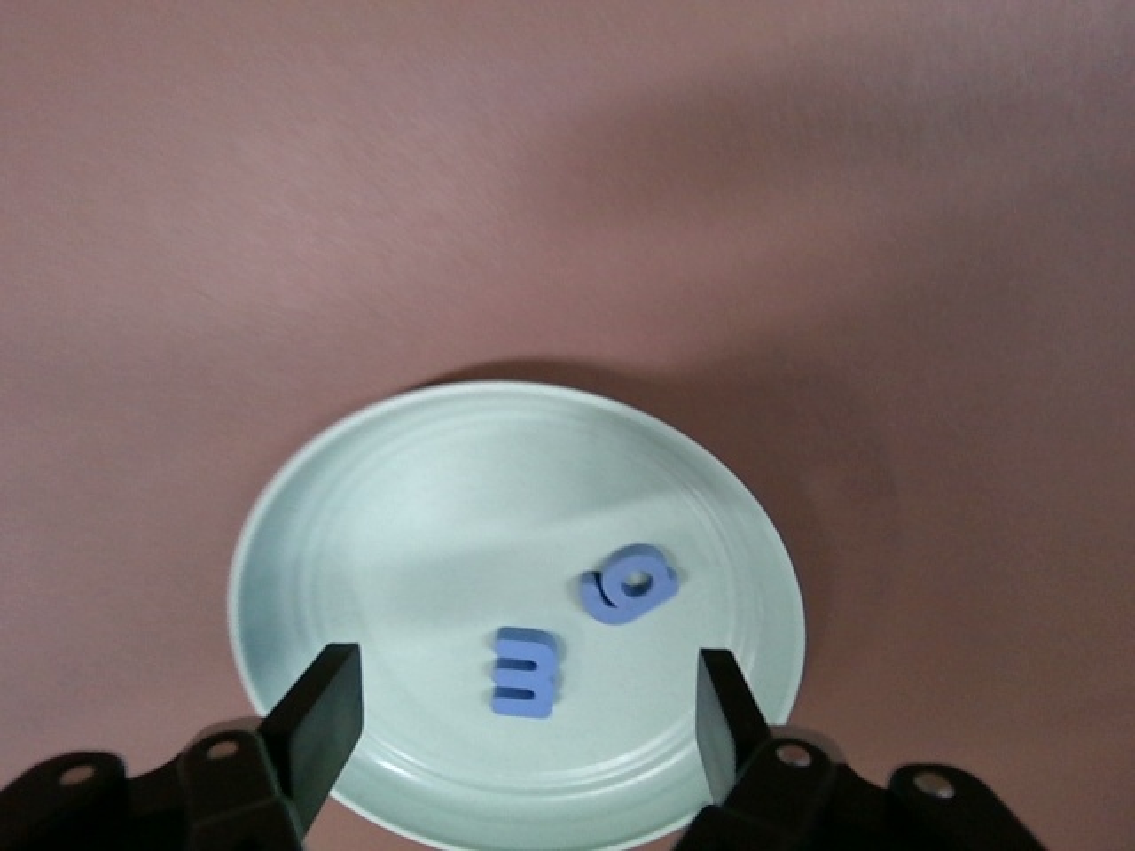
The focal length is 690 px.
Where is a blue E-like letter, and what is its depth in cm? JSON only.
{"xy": [525, 674], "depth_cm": 26.1}
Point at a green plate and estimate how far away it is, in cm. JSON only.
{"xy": [391, 515], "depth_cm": 24.9}
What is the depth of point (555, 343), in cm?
22.9
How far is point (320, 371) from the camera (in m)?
0.235
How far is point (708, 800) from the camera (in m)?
0.258
